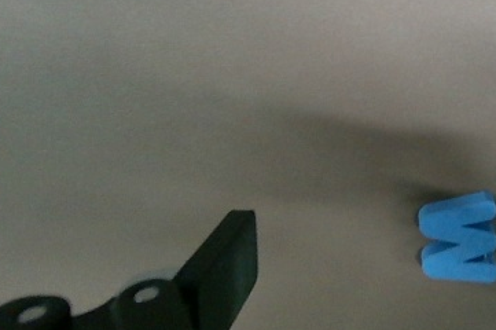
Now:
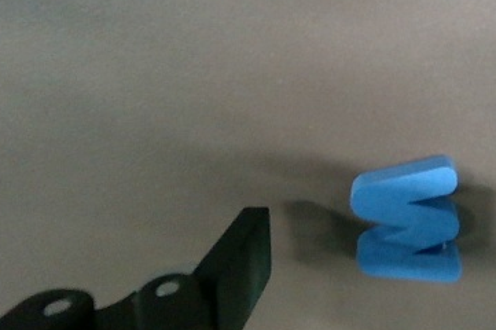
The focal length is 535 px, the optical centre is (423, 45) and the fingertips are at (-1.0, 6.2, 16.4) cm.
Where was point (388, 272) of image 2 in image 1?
[444, 276]
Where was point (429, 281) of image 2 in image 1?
[474, 282]
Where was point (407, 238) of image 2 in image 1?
[459, 251]
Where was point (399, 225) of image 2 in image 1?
[453, 242]
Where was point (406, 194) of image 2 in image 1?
[459, 220]
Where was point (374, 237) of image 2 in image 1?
[434, 250]
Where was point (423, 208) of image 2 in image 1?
[472, 229]
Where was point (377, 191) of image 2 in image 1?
[437, 218]
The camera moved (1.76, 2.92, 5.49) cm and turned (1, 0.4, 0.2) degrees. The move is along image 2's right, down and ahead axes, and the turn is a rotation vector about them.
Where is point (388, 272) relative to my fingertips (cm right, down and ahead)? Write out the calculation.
Match in image 1: (444, 276)
Lens distortion: small
With the camera's turn undone = (444, 276) rotated by (-1, -0.4, -0.2) degrees = (441, 287)
Disparity in x = 441 − 388 = 53 px
Pixels from centre = 441 − 423 = 18 px
Depth = (focal length × move right − pixels from centre × move ahead) ÷ disparity = (535 × 1.76 − 18 × 5.49) ÷ 53 = (941.6 − 98.82) ÷ 53 = 842.78 ÷ 53 = 15.9 cm
Right of the camera = (x − centre x) × depth ÷ focal length = (388 − 423) × 15.9 ÷ 535 = -1.0 cm
Down from the camera = (y − centre y) × depth ÷ focal length = (272 − 45) × 15.9 ÷ 535 = 6.7 cm
Offset = (right, down, depth) − fingertips = (-1.0, 6.7, 15.9) − (-1.0, 6.2, 16.4) = (0.0, 0.5, -0.5) cm
Would closing now pinch that exact spot? yes
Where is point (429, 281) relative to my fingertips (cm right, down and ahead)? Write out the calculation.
Match in image 1: (474, 282)
Lens distortion: small
With the camera's turn undone = (474, 282) rotated by (-1, -0.4, -0.2) degrees = (471, 293)
Disparity in x = 471 − 429 = 42 px
Pixels from centre = 471 − 423 = 48 px
Depth = (focal length × move right − pixels from centre × move ahead) ÷ disparity = (535 × 1.76 − 48 × 5.49) ÷ 42 = (941.6 − 263.52) ÷ 42 = 678.08 ÷ 42 = 16.1 cm
Right of the camera = (x − centre x) × depth ÷ focal length = (429 − 423) × 16.1 ÷ 535 = 0.2 cm
Down from the camera = (y − centre y) × depth ÷ focal length = (281 − 45) × 16.1 ÷ 535 = 7.1 cm
Offset = (right, down, depth) − fingertips = (0.2, 7.1, 16.1) − (-1.0, 6.2, 16.4) = (1.2, 0.9, -0.3) cm
Would closing now pinch that exact spot? yes
